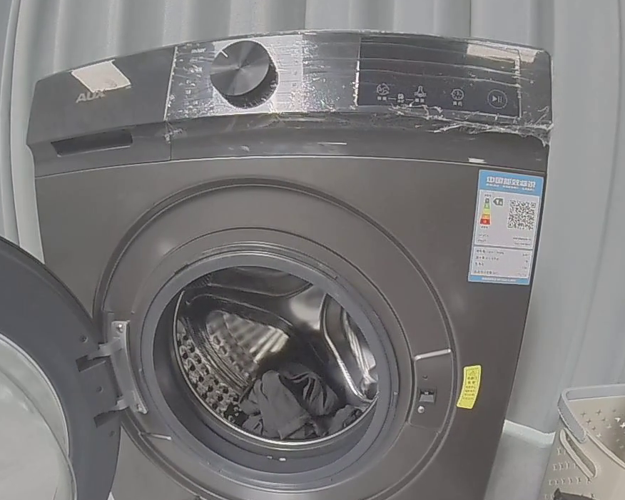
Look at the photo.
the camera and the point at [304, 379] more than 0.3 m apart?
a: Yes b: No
a
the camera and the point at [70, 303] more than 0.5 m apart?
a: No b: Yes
a
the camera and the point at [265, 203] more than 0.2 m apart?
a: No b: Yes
b
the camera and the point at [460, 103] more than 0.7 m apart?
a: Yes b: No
b
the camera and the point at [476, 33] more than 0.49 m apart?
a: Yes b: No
a
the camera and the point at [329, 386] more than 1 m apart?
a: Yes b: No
b
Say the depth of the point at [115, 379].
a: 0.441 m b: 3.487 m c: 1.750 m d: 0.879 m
a
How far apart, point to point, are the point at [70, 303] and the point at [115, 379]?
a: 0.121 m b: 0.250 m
a
